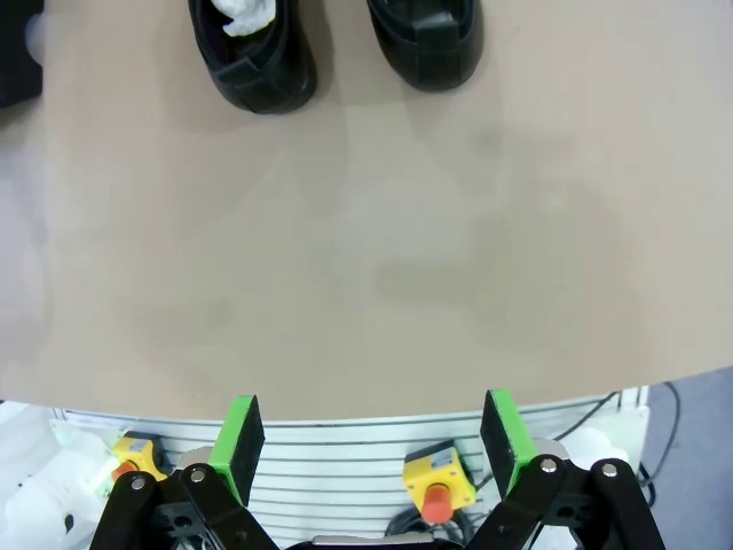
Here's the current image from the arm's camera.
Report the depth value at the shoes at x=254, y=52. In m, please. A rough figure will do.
Roughly 0.21 m
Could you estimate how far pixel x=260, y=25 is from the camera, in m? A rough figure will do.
Roughly 0.26 m
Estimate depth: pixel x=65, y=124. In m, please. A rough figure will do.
Roughly 0.34 m
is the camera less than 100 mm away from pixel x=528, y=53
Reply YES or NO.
NO
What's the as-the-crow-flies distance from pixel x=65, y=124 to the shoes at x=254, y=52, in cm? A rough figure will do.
Roughly 29 cm
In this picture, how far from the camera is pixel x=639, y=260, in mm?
Roughly 299 mm
